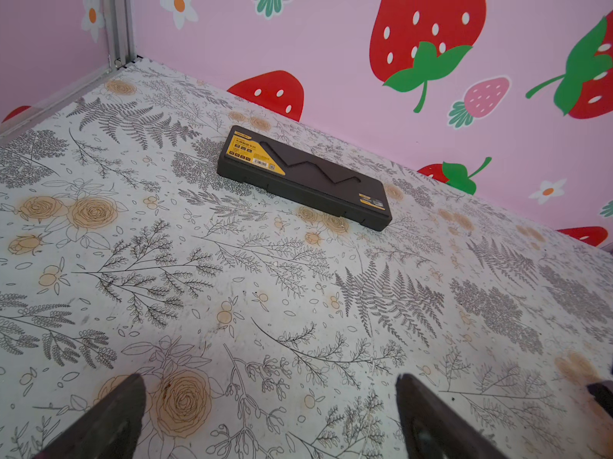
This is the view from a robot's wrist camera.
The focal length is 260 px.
Between the spot at (18,277) and the spot at (541,15), the one lying at greater depth is the spot at (541,15).
Between the spot at (241,154) and the spot at (327,426), the one lying at greater depth is the spot at (241,154).
Between the spot at (523,44) and the spot at (66,319), the one lying at greater depth is the spot at (523,44).
